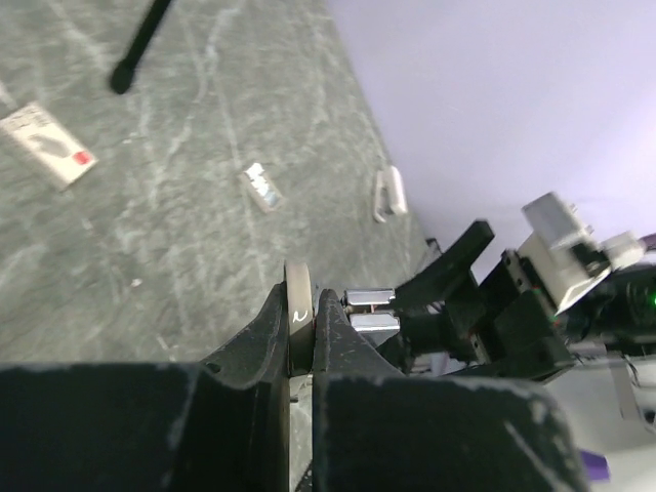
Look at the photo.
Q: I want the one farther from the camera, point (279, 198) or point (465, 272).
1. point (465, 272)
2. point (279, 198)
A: 2
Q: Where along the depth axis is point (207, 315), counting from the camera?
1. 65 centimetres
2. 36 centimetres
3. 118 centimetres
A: 2
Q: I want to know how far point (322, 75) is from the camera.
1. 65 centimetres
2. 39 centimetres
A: 1
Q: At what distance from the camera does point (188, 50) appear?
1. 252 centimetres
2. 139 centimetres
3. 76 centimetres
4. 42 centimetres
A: 4
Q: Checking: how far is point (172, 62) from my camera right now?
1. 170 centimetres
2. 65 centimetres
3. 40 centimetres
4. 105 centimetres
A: 3
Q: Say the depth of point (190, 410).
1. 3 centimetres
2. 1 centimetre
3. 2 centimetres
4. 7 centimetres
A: 1
